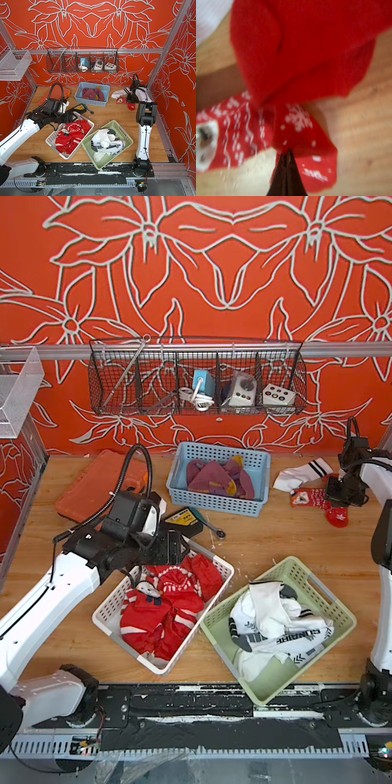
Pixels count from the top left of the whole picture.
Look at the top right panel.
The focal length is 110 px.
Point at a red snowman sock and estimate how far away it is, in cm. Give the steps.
Position in the image: (238, 135)
Opposite edges: (234, 167), (247, 91)
Size in the image = sqrt((247 - 234)^2 + (167 - 91)^2) = 77 px
Physical size ≈ 8.7 cm
Distance from the camera = focal length * physical size / size in the image = 110 * 8.7 / 77 = 12.4 cm
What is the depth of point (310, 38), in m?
0.094
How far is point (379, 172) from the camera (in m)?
0.118
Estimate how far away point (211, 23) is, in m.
0.099
